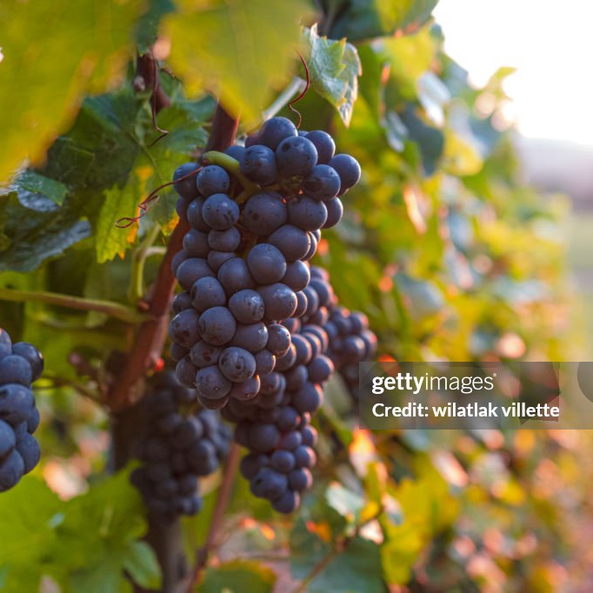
[request] How much distance separates the camera from the grape stem at (56,300) (millimetres)? Tell me briefly.
[reply] 481 millimetres or so.
[request] Depth reading at the curled tendril at (149,200) (millimetres)? Tell me briefly.
[reply] About 456 millimetres from the camera.
[request] I wonder if the brown vine stem at (162,295) is further away from the camera than the grape bunch at (249,254). Reply YES or NO.
[reply] YES
[request] Looking at this photo, would you say point (238,336) is nearer to the camera than the green grape leaf at (149,178)? Reply YES or NO.
[reply] YES
